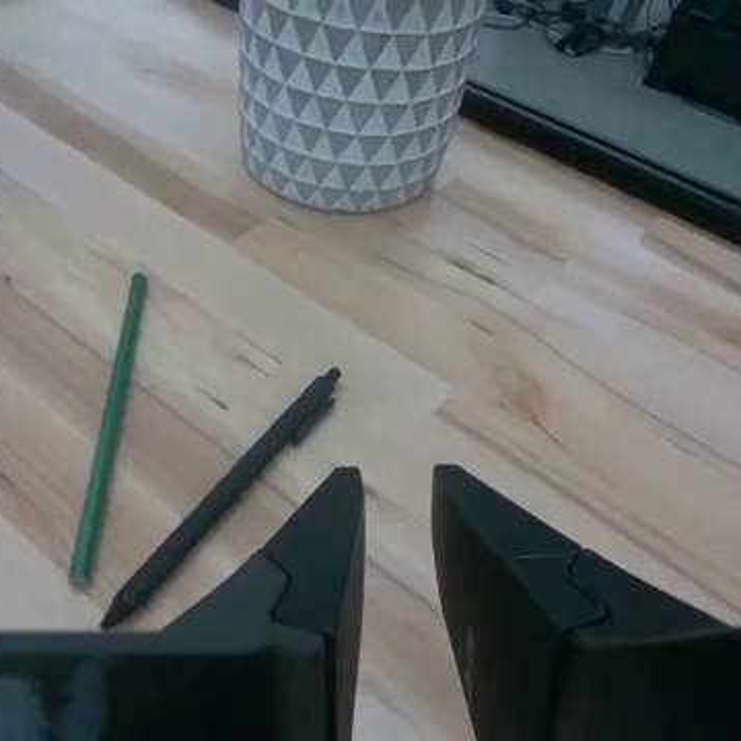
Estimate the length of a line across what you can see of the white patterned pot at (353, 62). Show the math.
Actual size ≈ 12.2 cm
Opposite edges: (241, 106), (457, 106)
Size in the image = 457 - 241 = 216 px
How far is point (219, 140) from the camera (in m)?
0.442
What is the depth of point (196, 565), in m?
0.251
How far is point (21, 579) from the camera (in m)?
0.241
